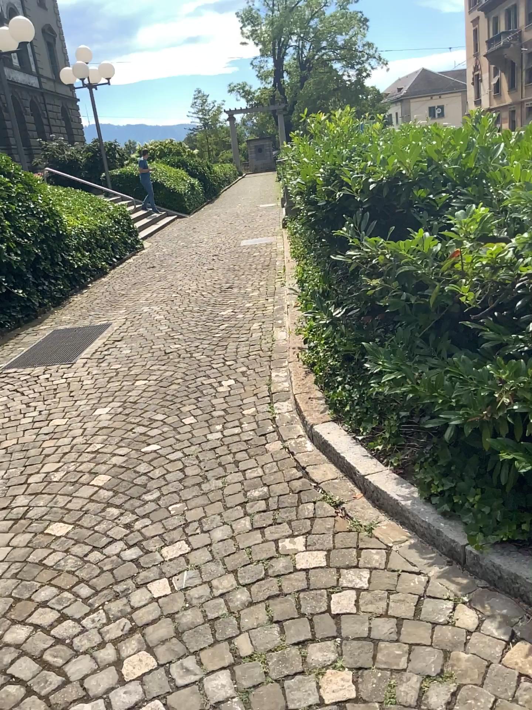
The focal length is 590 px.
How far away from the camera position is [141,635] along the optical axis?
1.91 m

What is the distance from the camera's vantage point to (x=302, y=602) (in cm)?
195

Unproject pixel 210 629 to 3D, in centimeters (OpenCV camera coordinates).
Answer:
(-17, 91, 190)

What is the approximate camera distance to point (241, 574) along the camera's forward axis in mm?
2146

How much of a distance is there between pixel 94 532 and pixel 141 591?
48cm

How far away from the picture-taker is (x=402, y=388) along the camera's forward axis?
2.36 metres

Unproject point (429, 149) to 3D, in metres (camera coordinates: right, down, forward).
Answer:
(0.71, -0.85, 2.54)

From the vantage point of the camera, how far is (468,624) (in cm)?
174

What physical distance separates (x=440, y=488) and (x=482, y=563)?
0.33 m

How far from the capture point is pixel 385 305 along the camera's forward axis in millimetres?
2699

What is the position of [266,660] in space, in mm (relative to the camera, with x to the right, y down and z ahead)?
(4, 919, 1734)

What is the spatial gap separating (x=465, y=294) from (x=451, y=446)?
58 centimetres

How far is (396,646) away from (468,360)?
0.96m

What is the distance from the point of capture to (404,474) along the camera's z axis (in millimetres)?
2475

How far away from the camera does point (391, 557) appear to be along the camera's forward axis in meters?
2.09

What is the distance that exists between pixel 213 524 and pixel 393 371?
0.98 meters

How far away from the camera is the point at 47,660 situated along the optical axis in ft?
6.12
